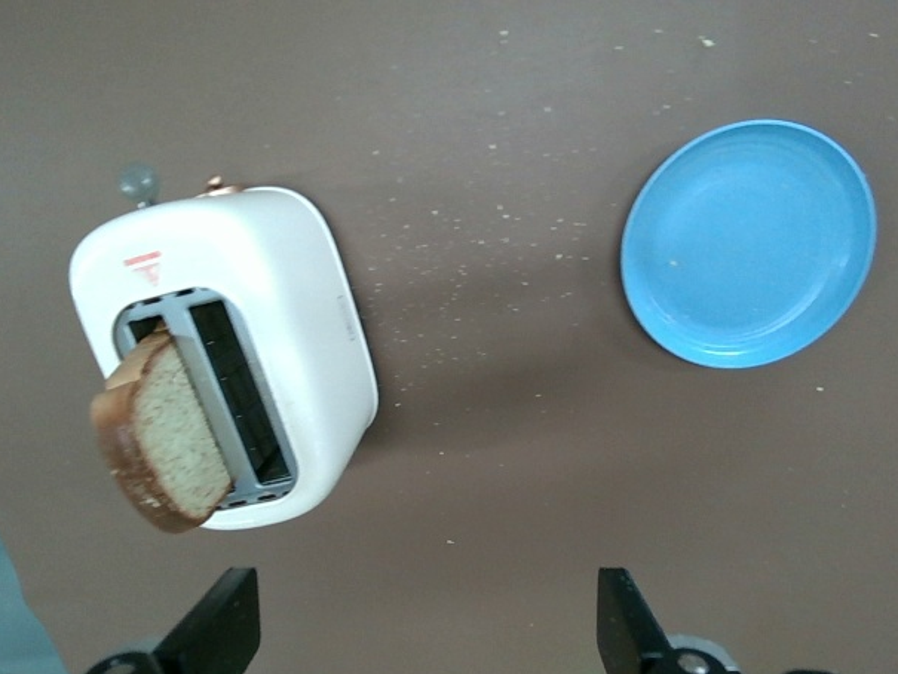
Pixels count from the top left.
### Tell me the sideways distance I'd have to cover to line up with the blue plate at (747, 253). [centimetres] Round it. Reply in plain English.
Lining my fingers up with the blue plate at (747, 253) takes a sideways move of 24 cm right.

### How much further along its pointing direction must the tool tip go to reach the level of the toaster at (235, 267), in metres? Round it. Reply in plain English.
The toaster at (235, 267) lies ahead of the gripper tips, along the gripper axis, by 0.19 m.

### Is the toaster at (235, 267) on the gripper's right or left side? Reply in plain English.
The toaster at (235, 267) lies to the gripper's left.

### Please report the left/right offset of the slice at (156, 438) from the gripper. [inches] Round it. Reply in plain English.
Laterally, the slice at (156, 438) lies away from the gripper tips by 6 in left.

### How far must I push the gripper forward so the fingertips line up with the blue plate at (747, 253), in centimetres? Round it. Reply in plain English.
Measured along the approach axis, the fingertips are short of the blue plate at (747, 253) by 32 cm.

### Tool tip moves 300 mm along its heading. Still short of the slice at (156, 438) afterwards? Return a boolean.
false

